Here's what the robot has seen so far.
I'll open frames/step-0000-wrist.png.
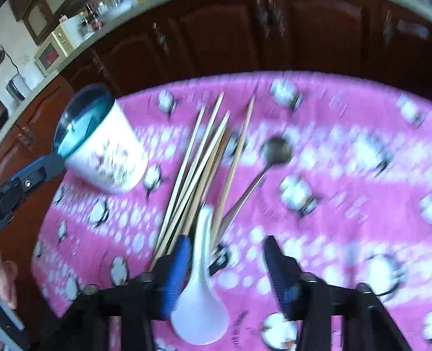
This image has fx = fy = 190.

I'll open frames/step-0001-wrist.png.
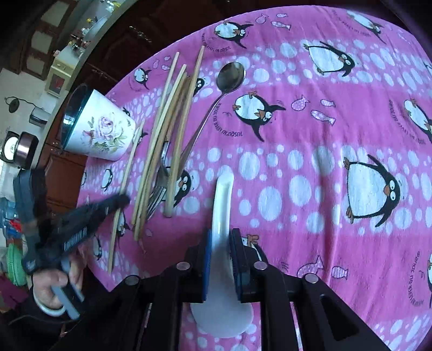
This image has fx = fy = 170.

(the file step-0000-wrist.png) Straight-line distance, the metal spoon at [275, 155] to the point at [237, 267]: 13.7 cm.
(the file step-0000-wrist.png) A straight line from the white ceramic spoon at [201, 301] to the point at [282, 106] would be 24.7 cm long.
